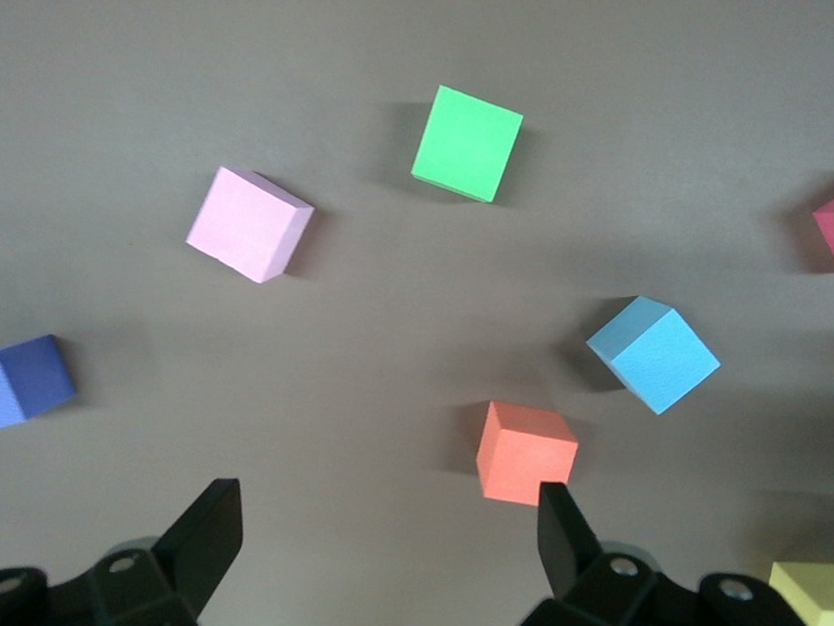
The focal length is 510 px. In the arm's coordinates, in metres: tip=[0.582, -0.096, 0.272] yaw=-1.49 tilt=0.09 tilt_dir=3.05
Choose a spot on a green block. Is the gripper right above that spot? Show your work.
Green block: pixel (471, 133)
Going straight down, the gripper lands at: (414, 333)
Offset right in the image ≈ 0.043 m
Offset up in the image ≈ 0.153 m
Image right, in the arm's axes = (cos(yaw), sin(yaw)) = (cos(-1.49), sin(-1.49)) = (0.081, -0.997)
Image up, in the arm's axes = (-sin(yaw), cos(yaw)) = (0.997, 0.081)
Move = offset right * image right + offset up * image up = 0.043 * (0.081, -0.997) + 0.153 * (0.997, 0.081) = (0.156, -0.030) m
New position = tip + move = (0.582, -0.096) + (0.156, -0.030) = (0.738, -0.126) m
Length of the move = sqrt(0.156^2 + (-0.030)^2) = 0.159 m
Lined up (within 0.02 m)? 0.159 >= 0.02, so no
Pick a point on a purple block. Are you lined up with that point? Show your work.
Purple block: pixel (250, 222)
Going straight down, the gripper lands at: (414, 333)
Offset right in the image ≈ -0.115 m
Offset up in the image ≈ 0.096 m
Image right, in the arm's axes = (cos(yaw), sin(yaw)) = (cos(-1.49), sin(-1.49)) = (0.081, -0.997)
Image up, in the arm's axes = (-sin(yaw), cos(yaw)) = (0.997, 0.081)
Move = offset right * image right + offset up * image up = -0.115 * (0.081, -0.997) + 0.096 * (0.997, 0.081) = (0.086, 0.122) m
New position = tip + move = (0.582, -0.096) + (0.086, 0.122) = (0.668, 0.026) m
Length of the move = sqrt(0.086^2 + 0.122^2) = 0.149 m
Lined up (within 0.02 m)? 0.149 >= 0.02, so no
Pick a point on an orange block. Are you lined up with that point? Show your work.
Orange block: pixel (528, 444)
Going straight down, the gripper lands at: (414, 333)
Offset right in the image ≈ 0.089 m
Offset up in the image ≈ -0.077 m
Image right, in the arm's axes = (cos(yaw), sin(yaw)) = (cos(-1.49), sin(-1.49)) = (0.081, -0.997)
Image up, in the arm's axes = (-sin(yaw), cos(yaw)) = (0.997, 0.081)
Move = offset right * image right + offset up * image up = 0.089 * (0.081, -0.997) + (-0.077) * (0.997, 0.081) = (-0.070, -0.095) m
New position = tip + move = (0.582, -0.096) + (-0.070, -0.095) = (0.512, -0.191) m
Length of the move = sqrt((-0.070)^2 + (-0.095)^2) = 0.118 m
Lined up (within 0.02 m)? 0.118 >= 0.02, so no
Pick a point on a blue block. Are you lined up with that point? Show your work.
Blue block: pixel (653, 351)
Going straight down, the gripper lands at: (414, 333)
Offset right in the image ≈ 0.179 m
Offset up in the image ≈ -0.003 m
Image right, in the arm's axes = (cos(yaw), sin(yaw)) = (cos(-1.49), sin(-1.49)) = (0.081, -0.997)
Image up, in the arm's axes = (-sin(yaw), cos(yaw)) = (0.997, 0.081)
Move = offset right * image right + offset up * image up = 0.179 * (0.081, -0.997) + (-0.003) * (0.997, 0.081) = (0.012, -0.179) m
New position = tip + move = (0.582, -0.096) + (0.012, -0.179) = (0.594, -0.275) m
Length of the move = sqrt(0.012^2 + (-0.179)^2) = 0.179 m
Lined up (within 0.02 m)? 0.179 >= 0.02, so no
